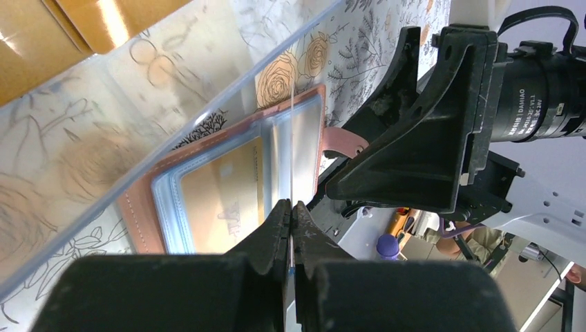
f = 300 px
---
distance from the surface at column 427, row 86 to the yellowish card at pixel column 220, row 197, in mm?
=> 132 mm
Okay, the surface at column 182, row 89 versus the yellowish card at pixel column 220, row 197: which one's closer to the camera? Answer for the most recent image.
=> The surface at column 182, row 89
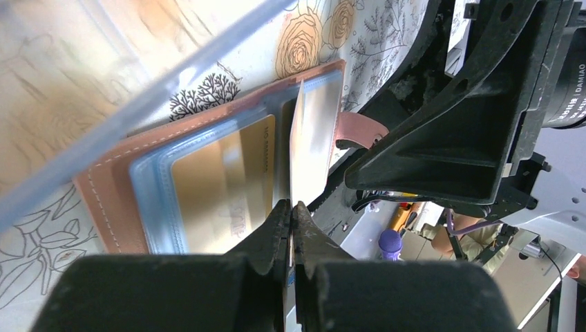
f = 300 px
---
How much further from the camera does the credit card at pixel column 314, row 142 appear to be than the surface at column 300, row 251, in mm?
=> 109 mm
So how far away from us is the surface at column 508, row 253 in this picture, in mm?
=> 918 mm
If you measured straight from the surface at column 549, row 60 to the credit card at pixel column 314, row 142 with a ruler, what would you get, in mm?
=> 120 mm
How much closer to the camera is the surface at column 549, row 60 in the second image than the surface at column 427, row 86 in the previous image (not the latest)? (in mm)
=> 40 mm
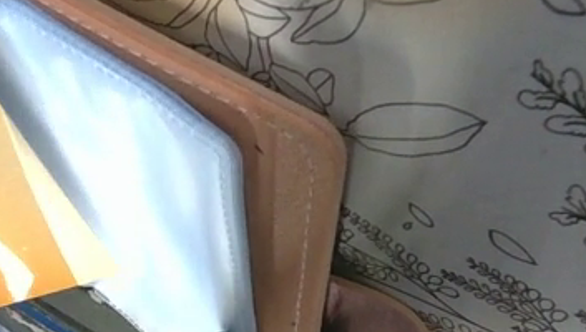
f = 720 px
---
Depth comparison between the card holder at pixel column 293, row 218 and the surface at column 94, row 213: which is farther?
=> The surface at column 94, row 213
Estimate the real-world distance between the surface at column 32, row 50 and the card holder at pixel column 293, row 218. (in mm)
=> 49 mm
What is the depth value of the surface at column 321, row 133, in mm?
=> 96 mm
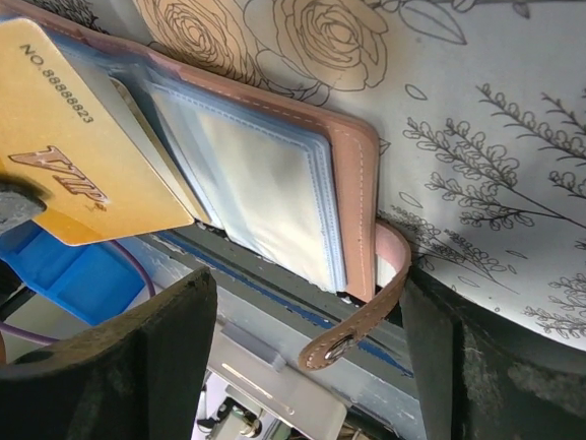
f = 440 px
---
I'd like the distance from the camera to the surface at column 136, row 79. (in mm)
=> 133 mm
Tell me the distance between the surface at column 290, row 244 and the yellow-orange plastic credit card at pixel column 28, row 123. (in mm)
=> 89 mm
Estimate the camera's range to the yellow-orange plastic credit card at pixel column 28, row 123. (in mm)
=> 122 mm
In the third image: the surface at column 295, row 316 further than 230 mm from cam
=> No
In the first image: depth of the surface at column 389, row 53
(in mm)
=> 311 mm
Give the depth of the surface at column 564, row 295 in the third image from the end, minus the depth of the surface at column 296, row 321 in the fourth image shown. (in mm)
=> 2999 mm
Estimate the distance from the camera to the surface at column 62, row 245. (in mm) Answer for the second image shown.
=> 91 mm
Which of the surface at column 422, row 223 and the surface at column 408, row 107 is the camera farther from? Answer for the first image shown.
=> The surface at column 422, row 223
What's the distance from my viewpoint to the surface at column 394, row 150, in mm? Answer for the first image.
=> 181 mm
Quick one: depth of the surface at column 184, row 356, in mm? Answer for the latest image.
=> 112 mm
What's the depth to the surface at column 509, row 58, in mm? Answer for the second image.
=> 135 mm
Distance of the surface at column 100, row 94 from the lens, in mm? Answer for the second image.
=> 83 mm
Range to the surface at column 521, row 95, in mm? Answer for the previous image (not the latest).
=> 76 mm
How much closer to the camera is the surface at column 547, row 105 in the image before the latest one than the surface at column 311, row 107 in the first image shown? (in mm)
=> 139 mm
